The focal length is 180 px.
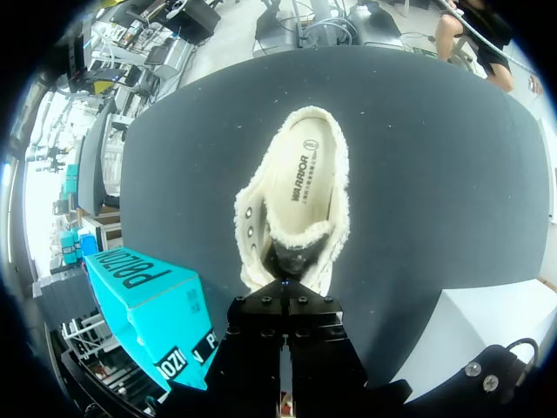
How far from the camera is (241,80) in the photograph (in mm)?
240

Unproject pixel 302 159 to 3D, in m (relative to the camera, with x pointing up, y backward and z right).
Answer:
(0.058, -0.189, 0.020)

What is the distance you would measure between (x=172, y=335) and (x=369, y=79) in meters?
0.483

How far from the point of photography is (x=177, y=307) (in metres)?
0.236

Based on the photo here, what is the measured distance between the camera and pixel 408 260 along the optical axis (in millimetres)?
188

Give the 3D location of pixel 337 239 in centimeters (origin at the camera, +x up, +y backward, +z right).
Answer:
(-1.6, -11.4, 3.4)

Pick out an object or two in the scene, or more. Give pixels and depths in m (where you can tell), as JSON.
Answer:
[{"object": "shoebox", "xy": [152, 313], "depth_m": 0.186}, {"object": "shoe", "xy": [296, 205]}]

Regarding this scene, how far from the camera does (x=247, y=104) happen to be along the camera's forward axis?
0.784 ft

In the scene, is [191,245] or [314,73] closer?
[314,73]

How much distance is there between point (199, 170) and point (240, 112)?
114mm

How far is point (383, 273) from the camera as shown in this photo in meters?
0.201

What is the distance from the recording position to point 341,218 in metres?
0.113

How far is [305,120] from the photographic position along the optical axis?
178 millimetres

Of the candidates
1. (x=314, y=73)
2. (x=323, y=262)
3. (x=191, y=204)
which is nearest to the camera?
(x=323, y=262)

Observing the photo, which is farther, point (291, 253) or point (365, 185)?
point (365, 185)

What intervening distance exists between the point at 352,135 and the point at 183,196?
11.33 inches

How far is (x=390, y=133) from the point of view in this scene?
0.183 metres

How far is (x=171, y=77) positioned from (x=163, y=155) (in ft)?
5.649
